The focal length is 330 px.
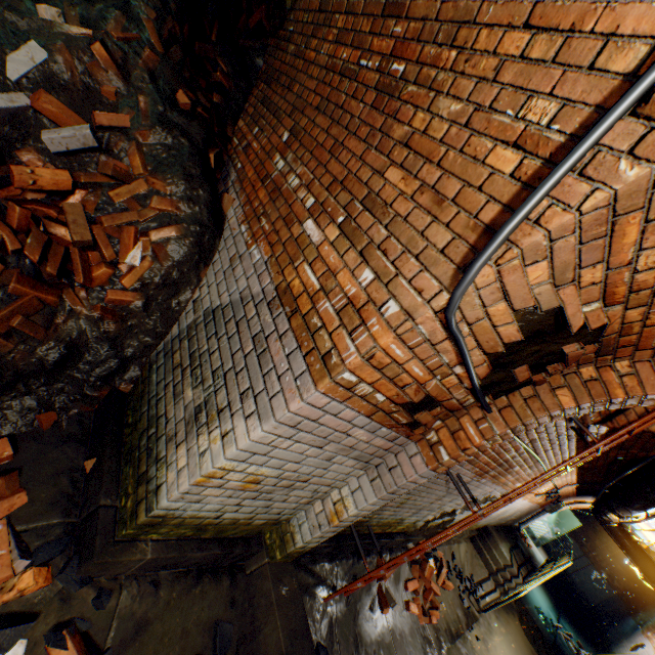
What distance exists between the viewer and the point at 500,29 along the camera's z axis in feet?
4.56

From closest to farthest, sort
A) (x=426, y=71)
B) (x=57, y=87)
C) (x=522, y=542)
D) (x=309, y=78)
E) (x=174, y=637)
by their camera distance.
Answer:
(x=426, y=71)
(x=174, y=637)
(x=57, y=87)
(x=309, y=78)
(x=522, y=542)

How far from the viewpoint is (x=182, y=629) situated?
224 cm

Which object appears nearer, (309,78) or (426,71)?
(426,71)

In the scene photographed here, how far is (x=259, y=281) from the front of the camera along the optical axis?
2.27 meters

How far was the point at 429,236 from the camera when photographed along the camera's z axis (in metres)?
1.50

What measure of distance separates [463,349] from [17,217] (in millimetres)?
2738

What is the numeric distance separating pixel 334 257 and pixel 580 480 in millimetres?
8651

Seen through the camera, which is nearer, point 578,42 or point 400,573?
point 578,42

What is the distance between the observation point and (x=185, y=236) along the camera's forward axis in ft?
8.79

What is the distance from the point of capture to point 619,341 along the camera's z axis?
5.97ft

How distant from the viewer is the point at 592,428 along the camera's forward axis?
11.2 ft

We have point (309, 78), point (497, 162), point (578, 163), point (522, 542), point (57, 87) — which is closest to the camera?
point (578, 163)

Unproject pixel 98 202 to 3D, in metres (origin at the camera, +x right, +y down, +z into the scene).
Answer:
(-1.80, -0.99, 2.58)

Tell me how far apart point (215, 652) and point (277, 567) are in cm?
64

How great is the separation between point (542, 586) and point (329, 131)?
69.1ft

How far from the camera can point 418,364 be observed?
5.55ft

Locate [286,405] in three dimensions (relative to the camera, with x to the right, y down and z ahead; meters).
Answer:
(-0.21, 0.39, 1.65)

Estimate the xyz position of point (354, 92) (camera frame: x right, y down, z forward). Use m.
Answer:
(0.19, -1.65, 2.31)

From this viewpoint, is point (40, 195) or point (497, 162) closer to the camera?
point (497, 162)

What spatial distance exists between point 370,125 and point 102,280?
231 centimetres

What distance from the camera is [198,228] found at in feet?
8.91

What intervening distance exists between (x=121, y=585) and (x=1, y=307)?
6.09 feet
